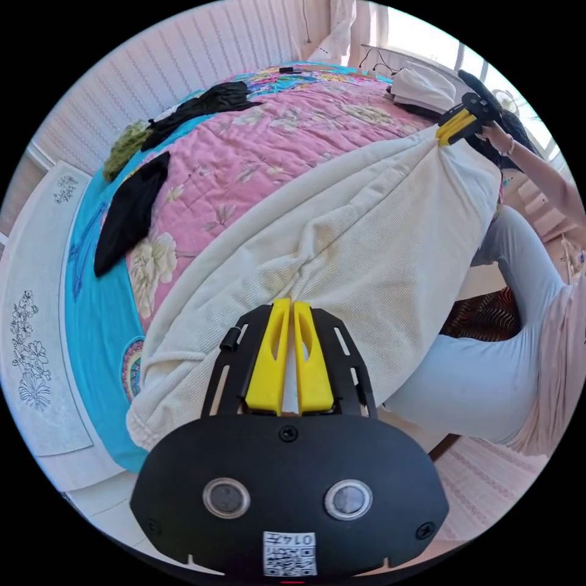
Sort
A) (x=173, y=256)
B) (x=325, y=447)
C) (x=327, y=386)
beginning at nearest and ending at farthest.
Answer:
1. (x=325, y=447)
2. (x=327, y=386)
3. (x=173, y=256)

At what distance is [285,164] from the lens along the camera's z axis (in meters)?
0.252

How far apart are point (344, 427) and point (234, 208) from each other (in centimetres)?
29.4

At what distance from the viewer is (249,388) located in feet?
0.213

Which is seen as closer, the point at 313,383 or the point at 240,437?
the point at 240,437

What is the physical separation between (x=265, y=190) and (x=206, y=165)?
0.621 feet

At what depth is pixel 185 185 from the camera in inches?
10.78

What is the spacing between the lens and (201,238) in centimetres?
23.9

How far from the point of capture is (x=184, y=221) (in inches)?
10.06

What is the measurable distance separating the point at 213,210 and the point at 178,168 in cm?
23.2

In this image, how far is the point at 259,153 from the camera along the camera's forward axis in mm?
266

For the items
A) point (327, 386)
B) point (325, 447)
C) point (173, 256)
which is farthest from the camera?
point (173, 256)

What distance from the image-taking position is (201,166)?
0.916 feet

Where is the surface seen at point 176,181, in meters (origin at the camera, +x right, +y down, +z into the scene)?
(-0.269, -0.268, 0.281)

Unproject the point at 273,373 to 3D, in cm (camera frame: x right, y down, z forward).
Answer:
(-1.0, 3.3, 7.2)

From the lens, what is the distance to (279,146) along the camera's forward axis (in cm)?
26.9

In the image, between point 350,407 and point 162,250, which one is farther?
point 162,250

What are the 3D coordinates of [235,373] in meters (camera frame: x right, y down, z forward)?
(-0.026, 0.033, 0.070)

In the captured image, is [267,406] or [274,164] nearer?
[267,406]

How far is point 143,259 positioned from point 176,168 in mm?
246

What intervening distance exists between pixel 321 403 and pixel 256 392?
2.7 centimetres

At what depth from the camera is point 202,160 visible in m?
0.282

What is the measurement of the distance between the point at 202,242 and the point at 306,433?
0.905ft
